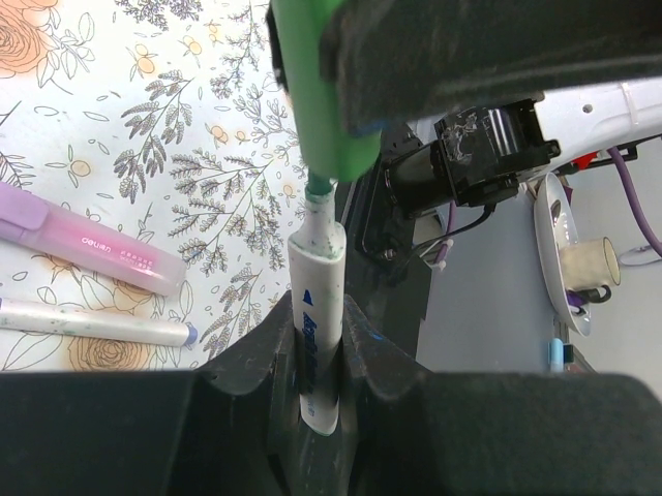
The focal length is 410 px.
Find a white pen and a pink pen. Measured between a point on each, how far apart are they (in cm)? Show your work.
White pen: pixel (19, 315), depth ≈ 17.5 cm
Pink pen: pixel (33, 222), depth ≈ 18.1 cm
Offset across the image ≈ 4.1 cm
Depth offset = 18.1 - 17.5 = 0.6 cm
Straight-line distance = √(offset across the image² + depth offset²) = √(4.1² + 0.6²) = 4.1 cm
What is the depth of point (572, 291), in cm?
74.9
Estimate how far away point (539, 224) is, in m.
0.740
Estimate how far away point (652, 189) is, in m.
2.260
